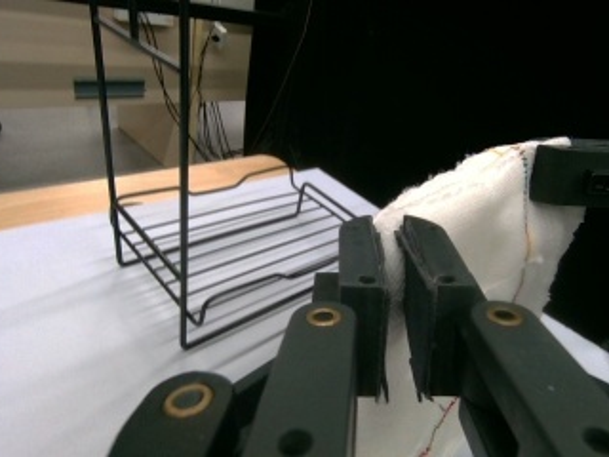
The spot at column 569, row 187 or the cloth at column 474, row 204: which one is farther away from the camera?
the spot at column 569, row 187
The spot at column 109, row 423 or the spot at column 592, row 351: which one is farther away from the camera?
the spot at column 592, row 351
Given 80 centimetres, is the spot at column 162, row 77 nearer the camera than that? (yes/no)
no
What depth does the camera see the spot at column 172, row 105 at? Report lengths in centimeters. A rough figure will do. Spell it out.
one hundred sixty centimetres
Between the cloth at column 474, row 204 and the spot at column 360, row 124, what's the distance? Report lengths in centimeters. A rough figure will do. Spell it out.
one hundred thirty-five centimetres
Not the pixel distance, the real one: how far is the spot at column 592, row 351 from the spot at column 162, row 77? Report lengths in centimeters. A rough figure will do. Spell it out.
one hundred fifty-one centimetres
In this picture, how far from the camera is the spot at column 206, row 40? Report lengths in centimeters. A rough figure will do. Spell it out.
one hundred fifty centimetres
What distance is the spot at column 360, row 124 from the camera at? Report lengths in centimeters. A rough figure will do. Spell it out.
one hundred forty-three centimetres
